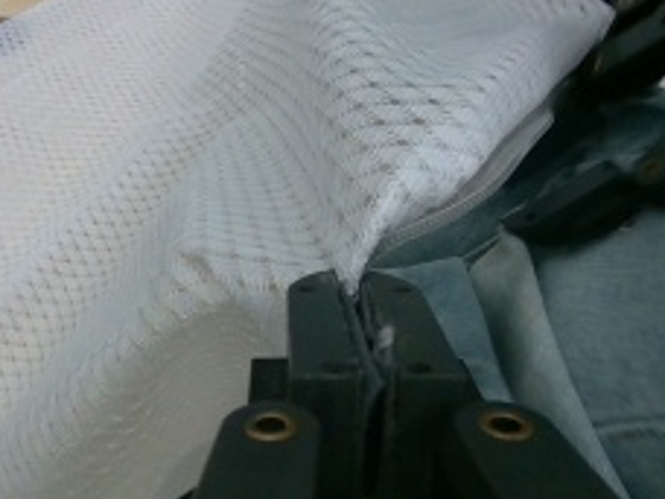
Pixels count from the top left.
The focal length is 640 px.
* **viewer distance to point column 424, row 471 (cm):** 7.8
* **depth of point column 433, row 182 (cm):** 12.9
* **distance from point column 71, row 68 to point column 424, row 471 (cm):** 35.3
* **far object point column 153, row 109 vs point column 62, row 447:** point column 153, row 109
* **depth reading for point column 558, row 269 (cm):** 20.0
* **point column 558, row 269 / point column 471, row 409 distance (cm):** 13.9
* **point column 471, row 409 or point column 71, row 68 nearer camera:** point column 471, row 409
